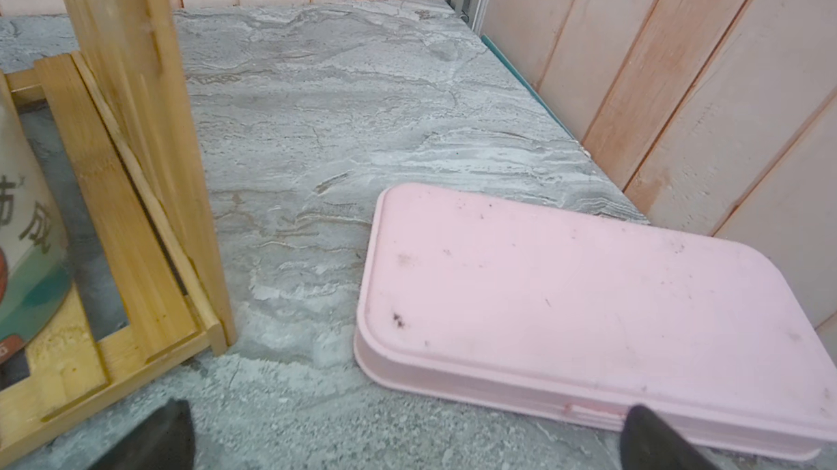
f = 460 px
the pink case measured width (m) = 0.096
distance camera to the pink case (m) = 0.200
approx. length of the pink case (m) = 0.208
